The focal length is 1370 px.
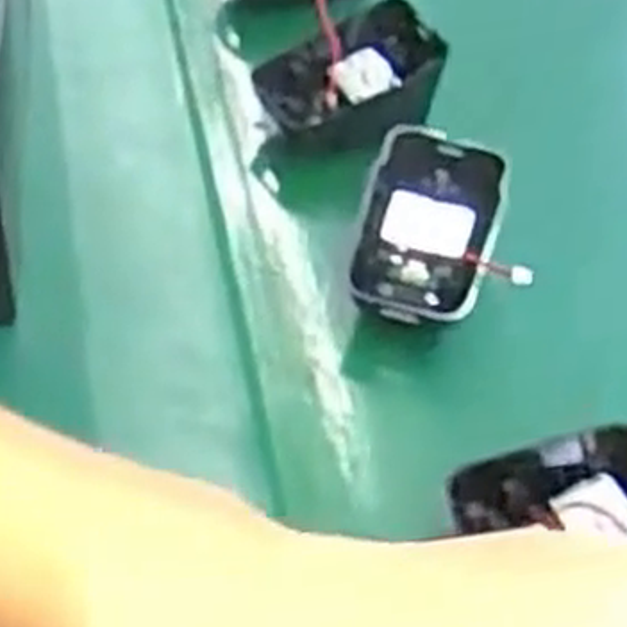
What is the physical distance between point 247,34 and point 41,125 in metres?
0.115

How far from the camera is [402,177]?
47.0 cm

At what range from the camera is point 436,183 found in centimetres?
47.1

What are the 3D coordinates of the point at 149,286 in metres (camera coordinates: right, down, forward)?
(-0.054, -0.009, 0.458)

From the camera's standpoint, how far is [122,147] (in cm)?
51.0

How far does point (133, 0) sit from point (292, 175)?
112 mm

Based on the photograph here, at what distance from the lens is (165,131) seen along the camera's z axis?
0.515m

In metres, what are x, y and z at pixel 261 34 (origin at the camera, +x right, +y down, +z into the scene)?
(-0.021, -0.116, 0.576)

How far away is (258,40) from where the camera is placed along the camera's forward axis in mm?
577

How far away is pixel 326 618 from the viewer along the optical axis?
22.8 centimetres

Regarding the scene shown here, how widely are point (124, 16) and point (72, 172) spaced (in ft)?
0.313

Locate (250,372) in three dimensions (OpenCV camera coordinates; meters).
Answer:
(-0.020, 0.019, 0.441)

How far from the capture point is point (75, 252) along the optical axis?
0.472 meters

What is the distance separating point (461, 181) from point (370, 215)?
3.4 centimetres

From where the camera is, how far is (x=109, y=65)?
0.543 m

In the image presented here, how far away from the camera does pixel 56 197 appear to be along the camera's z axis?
0.491 m

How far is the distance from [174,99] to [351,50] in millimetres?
71
